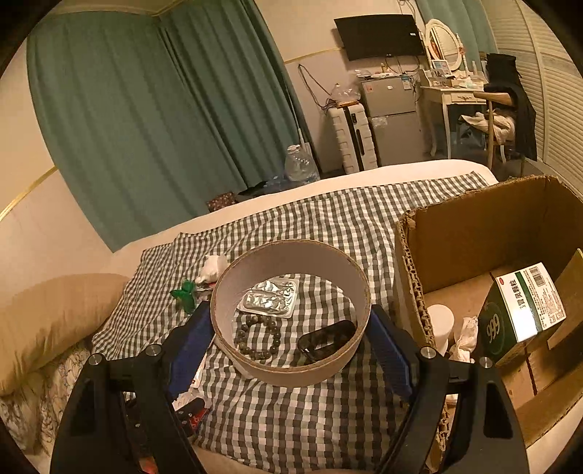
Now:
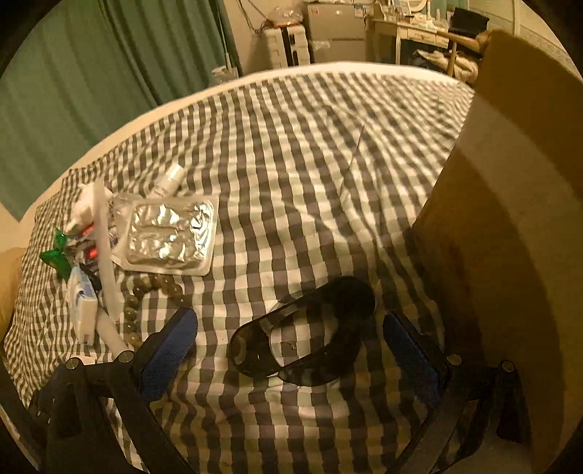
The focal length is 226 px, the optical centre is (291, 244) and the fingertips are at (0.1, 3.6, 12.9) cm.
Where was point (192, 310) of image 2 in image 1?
[279, 333]
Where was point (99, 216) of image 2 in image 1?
[220, 276]
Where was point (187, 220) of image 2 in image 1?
[282, 290]
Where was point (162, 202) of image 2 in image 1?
[268, 279]
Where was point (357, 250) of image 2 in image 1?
[361, 311]
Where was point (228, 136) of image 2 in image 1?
[305, 239]
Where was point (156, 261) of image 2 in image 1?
[262, 308]
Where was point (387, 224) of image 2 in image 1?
[381, 300]
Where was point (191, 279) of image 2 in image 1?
[281, 319]
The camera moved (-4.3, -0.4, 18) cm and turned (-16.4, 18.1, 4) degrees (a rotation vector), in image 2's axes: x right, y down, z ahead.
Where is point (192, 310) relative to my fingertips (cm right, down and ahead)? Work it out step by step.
Same point in image 1: (279, 333)
Lens distortion: too large to triangulate
Depth ≈ 15.1 cm
Right of the camera ≈ -7.3 cm
Down from the camera ≈ 4.9 cm
From the fingertips = (right, down, depth) - fingertips = (-7.3, 4.9, 15.1) - (0.1, 3.6, 12.9) = (-7.4, 1.3, 2.2) cm
Between the fingers? no
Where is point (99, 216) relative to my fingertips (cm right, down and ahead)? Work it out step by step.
Same point in image 1: (220, 276)
Lens distortion: too large to triangulate
Depth ≈ 17.7 cm
Right of the camera ≈ -20.9 cm
Down from the camera ≈ -3.0 cm
From the fingertips = (right, down, depth) - fingertips = (-20.9, -3.0, 17.7) - (0.1, 3.6, 12.9) = (-21.0, -6.6, 4.8) cm
Between the fingers? no
